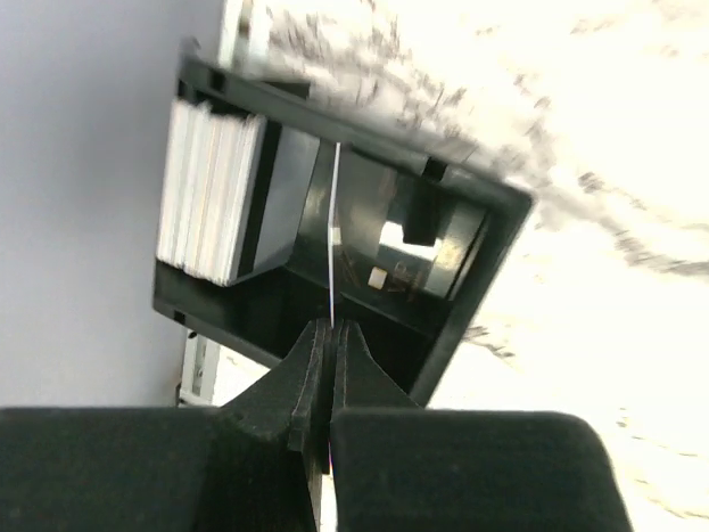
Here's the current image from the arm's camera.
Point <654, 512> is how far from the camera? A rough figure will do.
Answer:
It's about 25 cm away.
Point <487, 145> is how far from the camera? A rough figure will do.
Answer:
It's about 22 cm away.
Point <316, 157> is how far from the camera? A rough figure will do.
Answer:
It's about 25 cm away.
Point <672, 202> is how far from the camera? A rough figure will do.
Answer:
It's about 20 cm away.
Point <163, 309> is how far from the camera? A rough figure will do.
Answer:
It's about 22 cm away.
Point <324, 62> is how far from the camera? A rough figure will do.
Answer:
It's about 23 cm away.
